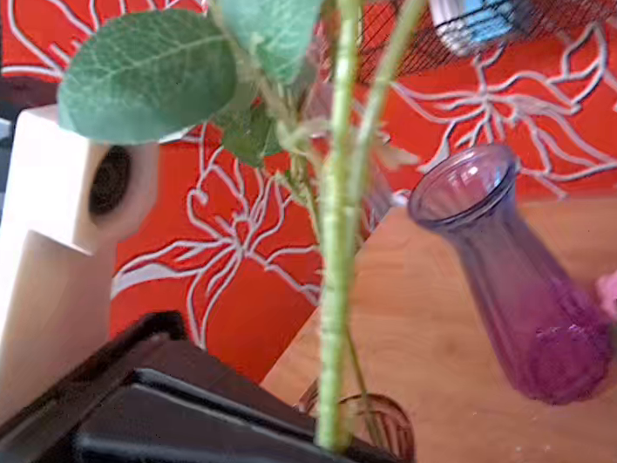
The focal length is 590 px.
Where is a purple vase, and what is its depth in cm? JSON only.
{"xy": [548, 327], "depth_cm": 51.1}
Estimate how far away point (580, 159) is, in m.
0.752
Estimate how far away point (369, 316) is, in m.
0.829
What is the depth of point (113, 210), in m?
0.150
